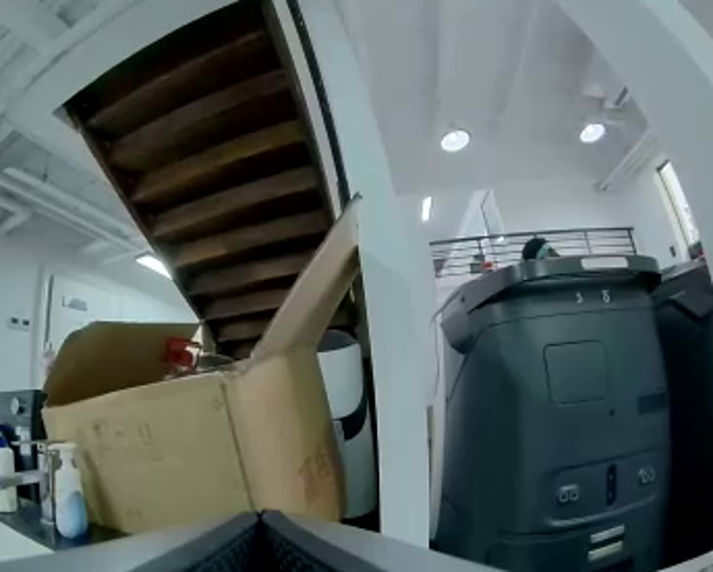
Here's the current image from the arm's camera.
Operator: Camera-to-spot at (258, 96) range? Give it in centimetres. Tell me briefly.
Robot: Estimated at 148 cm.
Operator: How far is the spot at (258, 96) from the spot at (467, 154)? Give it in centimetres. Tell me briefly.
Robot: About 501 cm, straight-line.
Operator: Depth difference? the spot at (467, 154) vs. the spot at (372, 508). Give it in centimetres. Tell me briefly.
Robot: 450 cm behind.
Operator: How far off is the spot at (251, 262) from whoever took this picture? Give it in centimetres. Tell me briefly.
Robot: It's about 220 cm away.
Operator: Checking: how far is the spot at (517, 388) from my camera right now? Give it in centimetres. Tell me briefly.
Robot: 65 cm, roughly.
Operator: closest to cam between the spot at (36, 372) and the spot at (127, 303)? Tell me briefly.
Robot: The spot at (36, 372) is nearer.
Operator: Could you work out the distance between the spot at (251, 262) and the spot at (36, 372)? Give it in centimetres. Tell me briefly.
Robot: Just about 208 cm.
